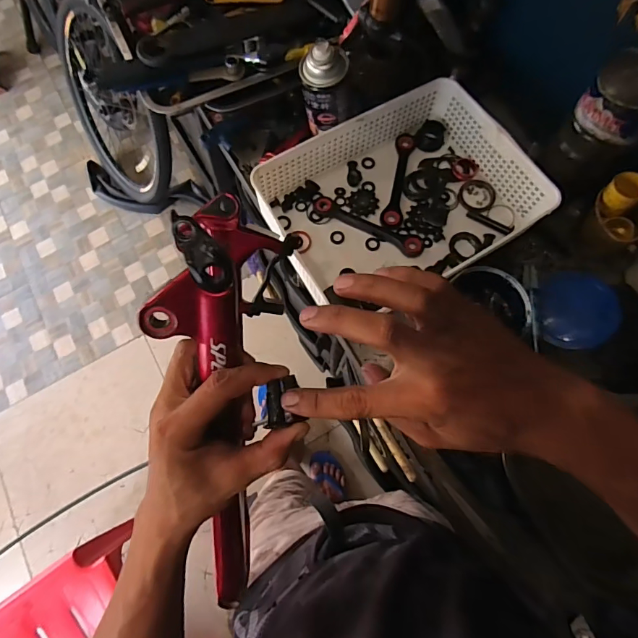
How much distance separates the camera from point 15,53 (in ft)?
6.058

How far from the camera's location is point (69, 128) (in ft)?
5.766

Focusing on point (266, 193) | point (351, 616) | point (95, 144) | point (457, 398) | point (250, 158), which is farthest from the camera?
point (95, 144)

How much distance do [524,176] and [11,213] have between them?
1871 millimetres

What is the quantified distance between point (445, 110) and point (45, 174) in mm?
1674

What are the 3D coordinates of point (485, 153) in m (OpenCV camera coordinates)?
(0.235, -0.237, 0.606)

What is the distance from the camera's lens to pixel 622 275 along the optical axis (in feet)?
2.013

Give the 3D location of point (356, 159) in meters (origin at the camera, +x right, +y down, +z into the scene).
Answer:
(0.056, -0.241, 0.629)

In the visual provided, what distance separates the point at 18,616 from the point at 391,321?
112.0 cm

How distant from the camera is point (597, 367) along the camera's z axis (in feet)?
1.932

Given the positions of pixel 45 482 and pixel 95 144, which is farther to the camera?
pixel 95 144

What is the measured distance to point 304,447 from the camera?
4.560 ft

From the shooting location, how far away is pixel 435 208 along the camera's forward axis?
2.002ft

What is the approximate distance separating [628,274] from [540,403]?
45.7 cm

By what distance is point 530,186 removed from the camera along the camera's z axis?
566mm

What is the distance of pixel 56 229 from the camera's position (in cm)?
156.5

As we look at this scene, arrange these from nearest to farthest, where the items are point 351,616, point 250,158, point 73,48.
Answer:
point 351,616, point 250,158, point 73,48

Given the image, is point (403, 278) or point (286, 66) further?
point (286, 66)

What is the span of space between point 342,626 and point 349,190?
0.508 metres

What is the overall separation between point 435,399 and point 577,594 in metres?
0.433

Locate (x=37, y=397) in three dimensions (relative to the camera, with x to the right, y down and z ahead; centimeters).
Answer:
(-98.2, 27.0, 143.9)

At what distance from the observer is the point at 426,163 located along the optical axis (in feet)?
2.086

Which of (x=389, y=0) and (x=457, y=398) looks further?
(x=389, y=0)
